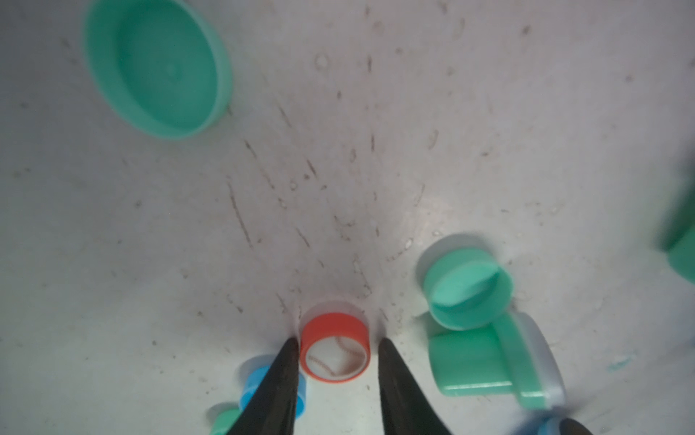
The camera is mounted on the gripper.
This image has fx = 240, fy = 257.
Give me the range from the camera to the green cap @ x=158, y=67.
5.4 cm
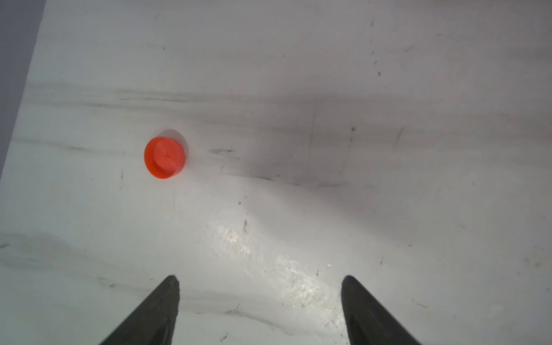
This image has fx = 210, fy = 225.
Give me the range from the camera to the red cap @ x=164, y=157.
13.9 cm
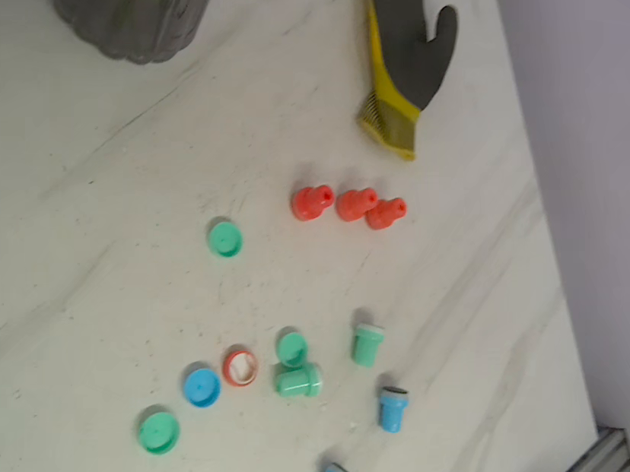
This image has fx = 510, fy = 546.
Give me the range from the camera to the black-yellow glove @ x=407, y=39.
56.0 cm
